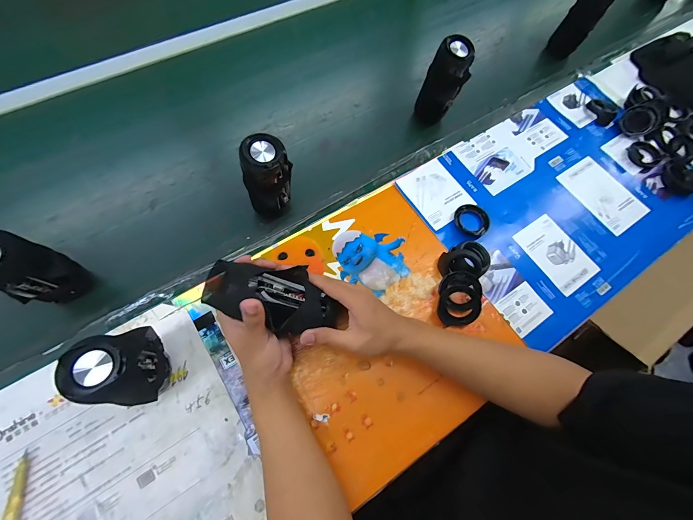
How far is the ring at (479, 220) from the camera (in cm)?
54.8
